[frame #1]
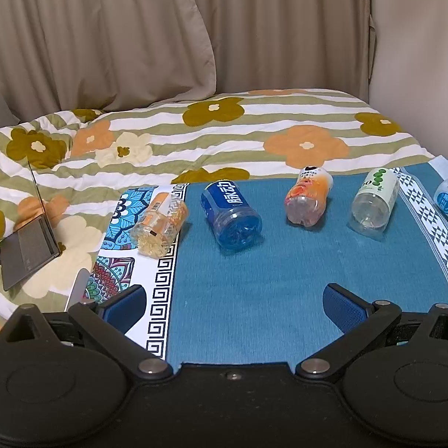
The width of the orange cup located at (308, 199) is 5.6 cm.
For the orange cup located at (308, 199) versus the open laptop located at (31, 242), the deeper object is the open laptop.
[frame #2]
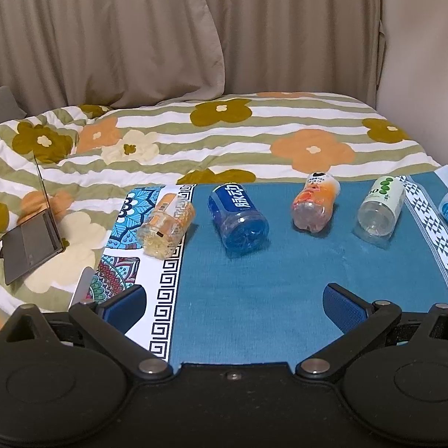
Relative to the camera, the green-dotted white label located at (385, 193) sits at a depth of 36.5 cm.
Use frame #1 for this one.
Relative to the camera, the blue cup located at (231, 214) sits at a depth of 35.0 cm.
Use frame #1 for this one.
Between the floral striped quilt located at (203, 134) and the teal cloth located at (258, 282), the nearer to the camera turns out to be the teal cloth.
